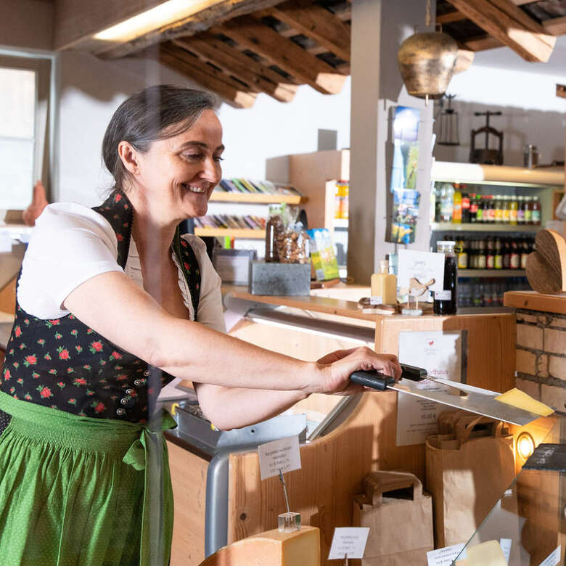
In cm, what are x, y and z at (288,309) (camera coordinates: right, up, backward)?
(2, -8, -230)

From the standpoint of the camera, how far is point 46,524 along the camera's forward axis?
0.94 m

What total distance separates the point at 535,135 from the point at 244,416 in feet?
22.0

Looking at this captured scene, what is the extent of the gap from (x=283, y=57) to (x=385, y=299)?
2952 millimetres

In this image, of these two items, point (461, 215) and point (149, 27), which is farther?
point (461, 215)

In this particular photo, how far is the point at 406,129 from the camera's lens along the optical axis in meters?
3.43

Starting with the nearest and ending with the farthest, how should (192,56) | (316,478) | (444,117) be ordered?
1. (192,56)
2. (316,478)
3. (444,117)

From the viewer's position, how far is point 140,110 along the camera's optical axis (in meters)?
0.80

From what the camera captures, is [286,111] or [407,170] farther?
[286,111]

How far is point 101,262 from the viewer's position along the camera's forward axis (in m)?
0.83

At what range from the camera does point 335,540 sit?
1637mm

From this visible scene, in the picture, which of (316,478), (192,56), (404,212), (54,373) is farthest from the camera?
(404,212)

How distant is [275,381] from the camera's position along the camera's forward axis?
858mm

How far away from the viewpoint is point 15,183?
2.26 ft

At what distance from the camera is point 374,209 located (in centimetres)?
341

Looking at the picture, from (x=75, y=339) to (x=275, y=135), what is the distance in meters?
5.45

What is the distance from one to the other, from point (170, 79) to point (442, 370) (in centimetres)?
118

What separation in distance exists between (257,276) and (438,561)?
1042mm

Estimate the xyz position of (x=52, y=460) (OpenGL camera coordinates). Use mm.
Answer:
(-307, -236, -978)

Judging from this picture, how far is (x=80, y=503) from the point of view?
37.5 inches

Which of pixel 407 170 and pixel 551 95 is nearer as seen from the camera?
pixel 407 170

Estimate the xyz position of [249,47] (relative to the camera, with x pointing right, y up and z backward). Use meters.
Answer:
(-0.18, 1.29, -4.02)

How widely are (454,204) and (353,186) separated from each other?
2060 millimetres
